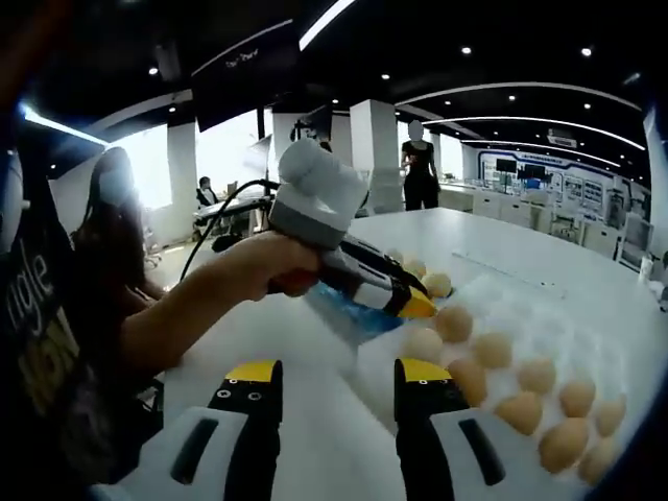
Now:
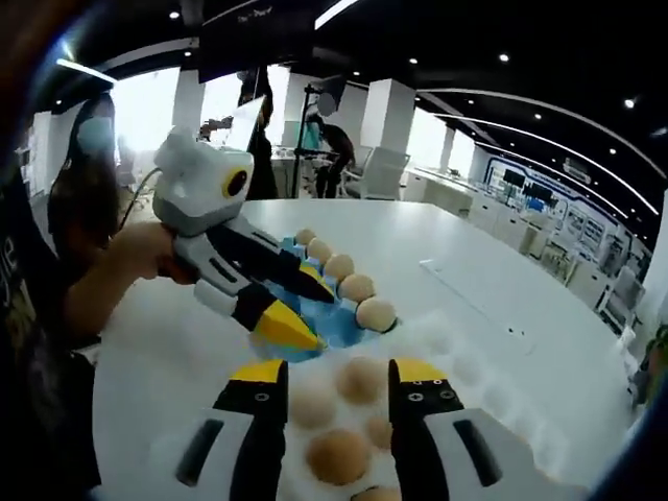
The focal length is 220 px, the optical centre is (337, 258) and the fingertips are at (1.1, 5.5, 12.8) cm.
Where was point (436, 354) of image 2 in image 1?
[492, 301]
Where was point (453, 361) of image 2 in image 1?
[508, 303]
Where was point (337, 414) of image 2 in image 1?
[446, 355]
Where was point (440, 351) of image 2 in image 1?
[495, 299]
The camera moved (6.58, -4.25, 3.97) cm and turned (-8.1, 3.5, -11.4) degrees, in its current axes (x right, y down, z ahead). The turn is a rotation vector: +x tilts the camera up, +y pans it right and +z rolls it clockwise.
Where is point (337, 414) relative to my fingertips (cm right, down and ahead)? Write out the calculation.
In image 1: (446, 355)
Lens distortion: too large to triangulate
Depth: about 13.3 cm
Right of the camera: about 0.0 cm
Down from the camera: about 11.6 cm
Offset = (right, down, depth) - fingertips = (0.0, 11.6, 13.3) - (1.1, 5.5, 12.8) = (-1.1, 6.1, 0.5) cm
Would closing now pinch that exact spot? no
